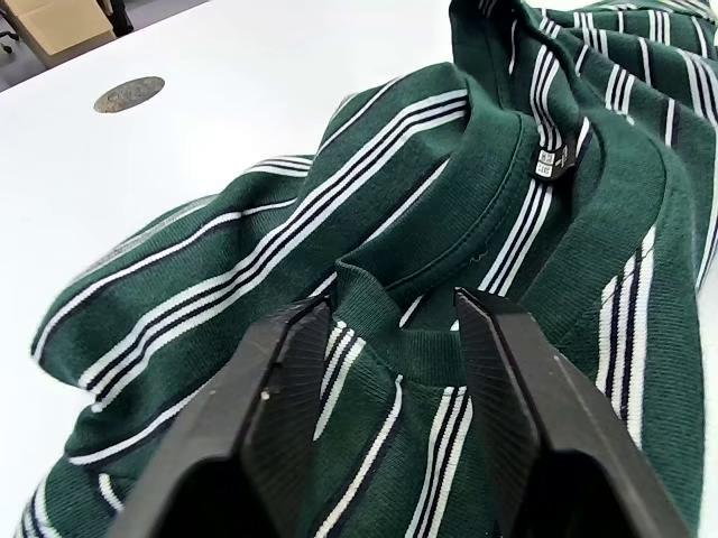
the spot at pixel (480, 251)-the spot at pixel (692, 379) closer to camera	The spot at pixel (692, 379)
camera range to the spot at pixel (411, 157)	121 mm
the spot at pixel (279, 224) distance to camera	117 mm
nearest to cam (the spot at pixel (467, 93)|the spot at pixel (684, 215))	The spot at pixel (684, 215)
d(the spot at pixel (467, 93), the spot at pixel (692, 379))	117 mm
3D dist the spot at pixel (411, 157) to the spot at pixel (304, 197)	41 mm
the spot at pixel (304, 197) distance to camera	119 mm
